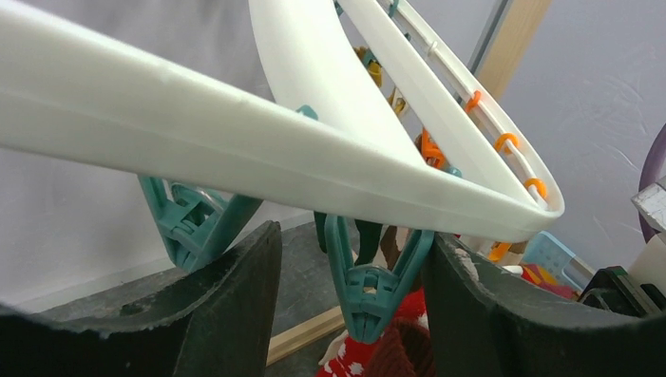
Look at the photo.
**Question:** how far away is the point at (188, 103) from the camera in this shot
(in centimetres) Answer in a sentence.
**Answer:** It's about 6.4 centimeters away.

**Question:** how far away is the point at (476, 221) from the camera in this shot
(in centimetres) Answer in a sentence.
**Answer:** It's about 12.4 centimeters away.

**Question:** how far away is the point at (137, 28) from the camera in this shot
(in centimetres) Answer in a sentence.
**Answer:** It's about 37.7 centimeters away.

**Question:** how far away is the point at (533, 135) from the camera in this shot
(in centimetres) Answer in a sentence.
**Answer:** It's about 65.4 centimeters away.

